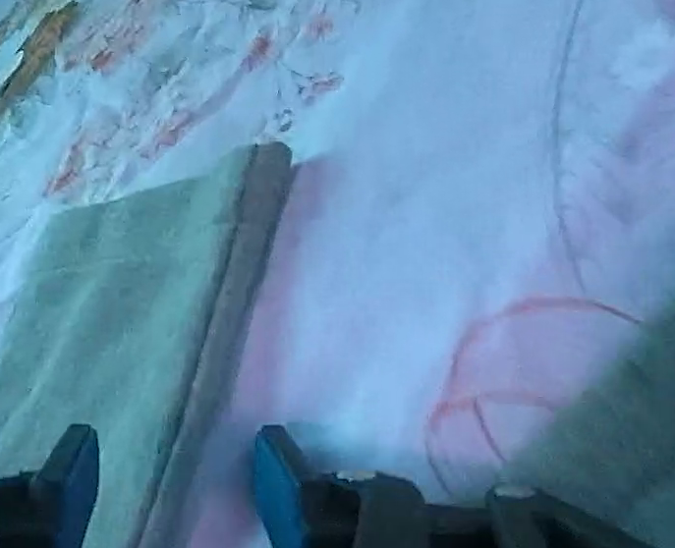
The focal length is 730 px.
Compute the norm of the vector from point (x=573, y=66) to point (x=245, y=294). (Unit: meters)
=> around 0.107 metres
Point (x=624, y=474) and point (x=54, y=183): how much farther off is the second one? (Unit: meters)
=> around 0.227 metres
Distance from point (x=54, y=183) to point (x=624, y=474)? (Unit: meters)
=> around 0.306 metres
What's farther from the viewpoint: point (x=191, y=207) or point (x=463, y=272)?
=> point (x=191, y=207)
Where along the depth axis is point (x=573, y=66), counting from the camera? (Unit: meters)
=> around 0.173 metres
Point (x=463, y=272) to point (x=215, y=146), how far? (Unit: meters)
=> around 0.129 metres
